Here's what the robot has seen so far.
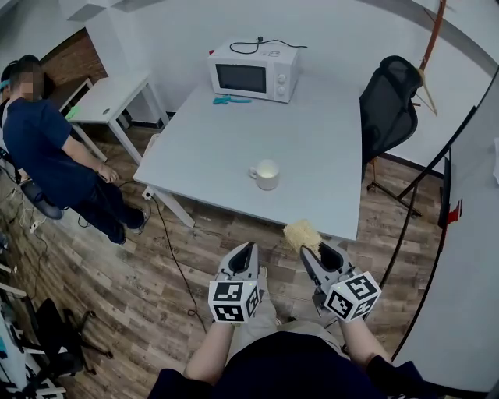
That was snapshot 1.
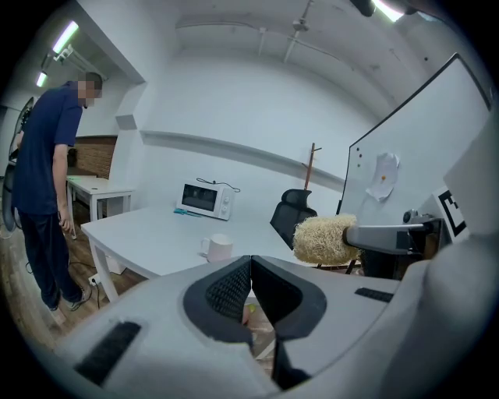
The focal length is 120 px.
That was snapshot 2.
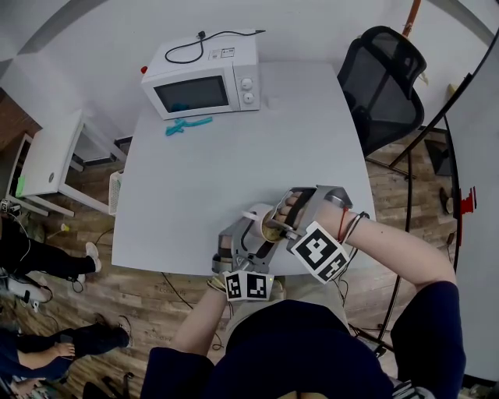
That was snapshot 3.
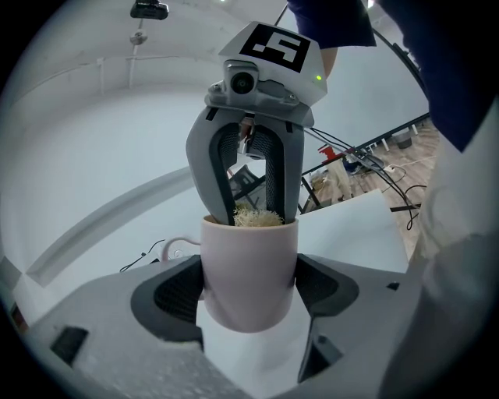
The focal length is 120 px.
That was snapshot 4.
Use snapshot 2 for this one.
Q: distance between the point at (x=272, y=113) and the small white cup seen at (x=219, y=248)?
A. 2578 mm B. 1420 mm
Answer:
B
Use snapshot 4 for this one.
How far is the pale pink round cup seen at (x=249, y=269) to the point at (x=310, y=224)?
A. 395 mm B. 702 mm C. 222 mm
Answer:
A
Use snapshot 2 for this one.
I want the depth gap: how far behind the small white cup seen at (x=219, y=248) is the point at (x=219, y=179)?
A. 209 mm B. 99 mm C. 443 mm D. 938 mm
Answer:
D
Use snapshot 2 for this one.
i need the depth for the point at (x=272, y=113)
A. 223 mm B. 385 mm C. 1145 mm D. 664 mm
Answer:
C
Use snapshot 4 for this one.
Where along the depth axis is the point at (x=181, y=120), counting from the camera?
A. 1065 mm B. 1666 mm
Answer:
A
